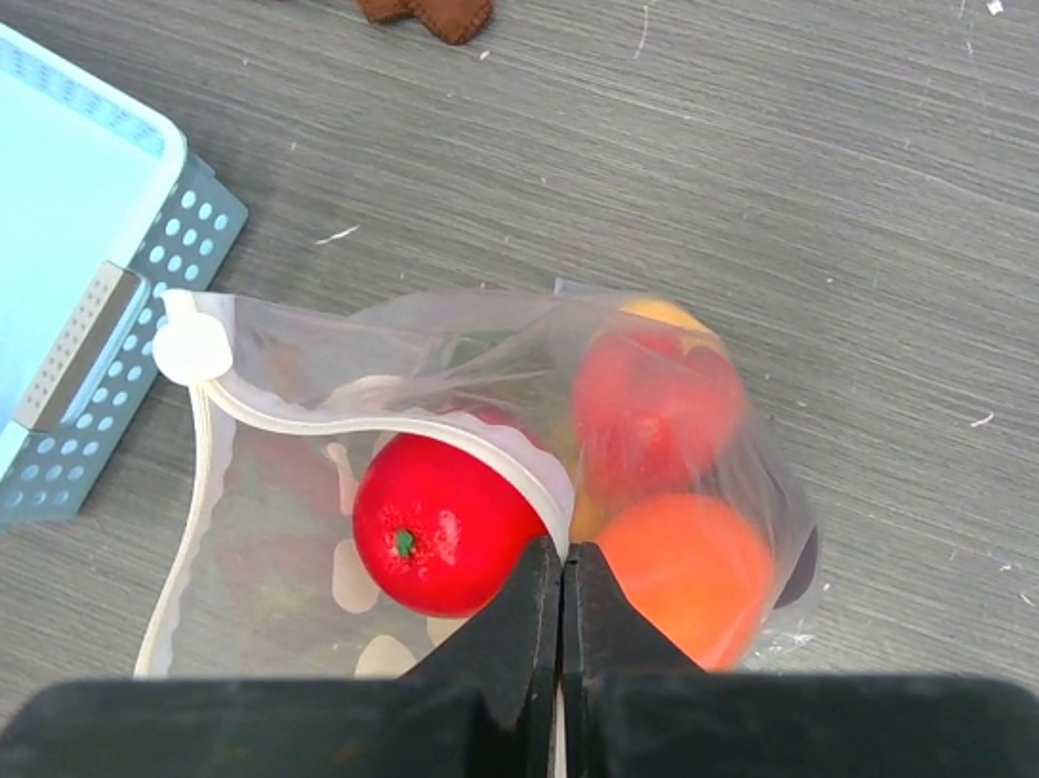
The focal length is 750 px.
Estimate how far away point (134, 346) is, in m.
0.363
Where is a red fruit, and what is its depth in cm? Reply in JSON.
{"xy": [445, 529], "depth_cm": 26.2}
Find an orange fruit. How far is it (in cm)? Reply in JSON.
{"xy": [691, 563], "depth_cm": 23.8}
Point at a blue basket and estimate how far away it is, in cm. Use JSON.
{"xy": [98, 214], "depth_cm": 40.3}
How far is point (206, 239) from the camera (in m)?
0.369
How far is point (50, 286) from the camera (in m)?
0.403
